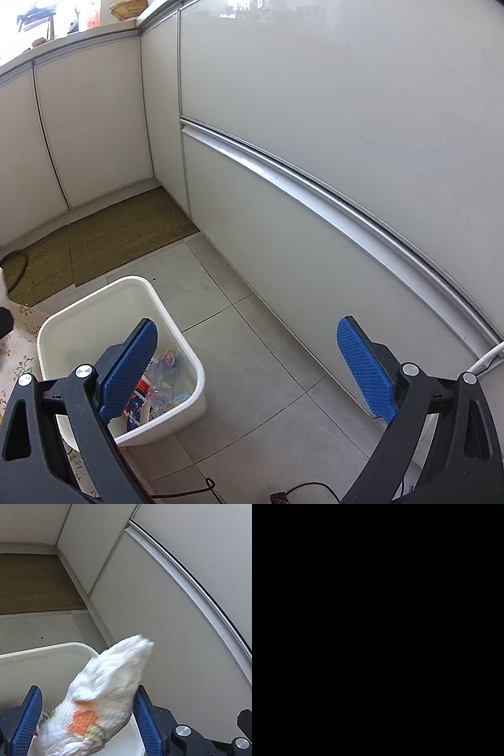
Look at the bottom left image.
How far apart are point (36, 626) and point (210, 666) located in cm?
54.2

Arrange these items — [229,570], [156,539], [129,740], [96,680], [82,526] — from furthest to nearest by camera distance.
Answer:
[82,526] → [156,539] → [229,570] → [129,740] → [96,680]

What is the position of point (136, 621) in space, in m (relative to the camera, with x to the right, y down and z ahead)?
(0.030, -0.024, 0.577)

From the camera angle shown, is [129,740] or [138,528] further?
[138,528]

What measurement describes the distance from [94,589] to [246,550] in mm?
510

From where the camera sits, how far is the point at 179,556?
0.453m

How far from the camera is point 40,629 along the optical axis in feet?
2.145

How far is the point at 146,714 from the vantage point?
9.1 centimetres

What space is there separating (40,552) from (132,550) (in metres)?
0.569

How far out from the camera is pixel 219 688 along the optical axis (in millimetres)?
404

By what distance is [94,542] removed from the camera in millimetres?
682

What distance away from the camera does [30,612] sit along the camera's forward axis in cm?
67.7

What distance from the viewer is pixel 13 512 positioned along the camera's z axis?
2.153 feet

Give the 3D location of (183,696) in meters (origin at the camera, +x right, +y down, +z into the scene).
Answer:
(0.143, 0.156, 0.473)

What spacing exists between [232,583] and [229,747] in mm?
373

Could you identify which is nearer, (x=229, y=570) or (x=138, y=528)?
(x=229, y=570)

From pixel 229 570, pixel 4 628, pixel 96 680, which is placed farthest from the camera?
pixel 4 628

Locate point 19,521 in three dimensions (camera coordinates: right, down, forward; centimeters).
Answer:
(-41.8, -46.1, 70.6)

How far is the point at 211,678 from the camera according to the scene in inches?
16.45

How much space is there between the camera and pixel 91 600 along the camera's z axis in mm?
734

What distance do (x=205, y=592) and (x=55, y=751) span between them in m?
0.412

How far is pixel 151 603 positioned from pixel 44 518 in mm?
620

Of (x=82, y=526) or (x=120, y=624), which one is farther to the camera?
(x=82, y=526)
